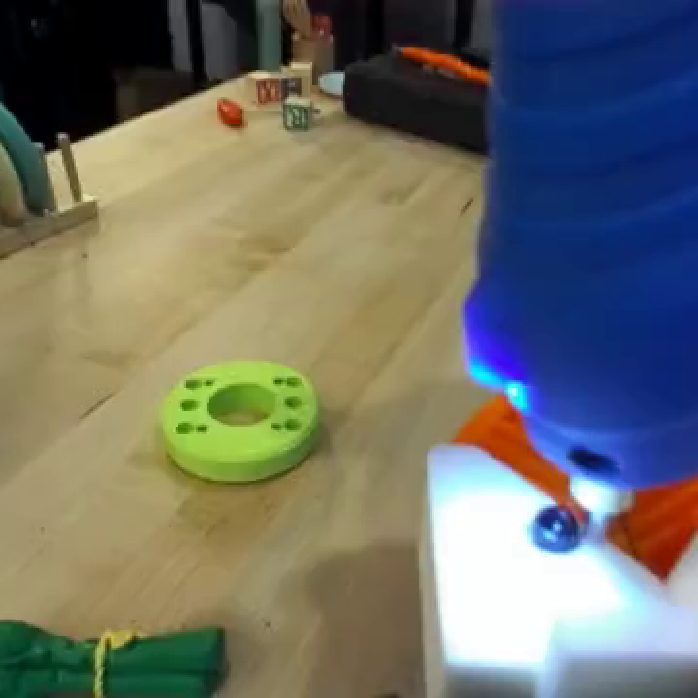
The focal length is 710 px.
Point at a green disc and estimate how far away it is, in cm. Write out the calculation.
Location: (241, 419)
Edge pixels: (161, 421), (318, 421)
Size in the image = 318 − 161 = 157 px
Physical size ≈ 8.5 cm
Depth = focal length × physical size ÷ size in the image = 710 × 8.5 ÷ 157 = 38.4 cm
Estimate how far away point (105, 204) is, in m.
0.639
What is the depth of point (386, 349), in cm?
48.4
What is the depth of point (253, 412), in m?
0.415
